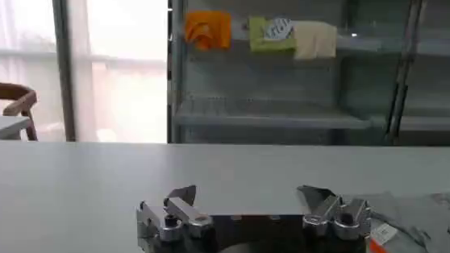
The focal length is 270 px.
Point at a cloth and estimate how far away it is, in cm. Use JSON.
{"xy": [207, 23], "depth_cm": 104.8}
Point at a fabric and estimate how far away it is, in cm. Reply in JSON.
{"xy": [261, 44], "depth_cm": 109.4}
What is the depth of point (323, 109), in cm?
147.3
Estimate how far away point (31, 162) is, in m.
0.471
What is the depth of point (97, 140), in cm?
174.0
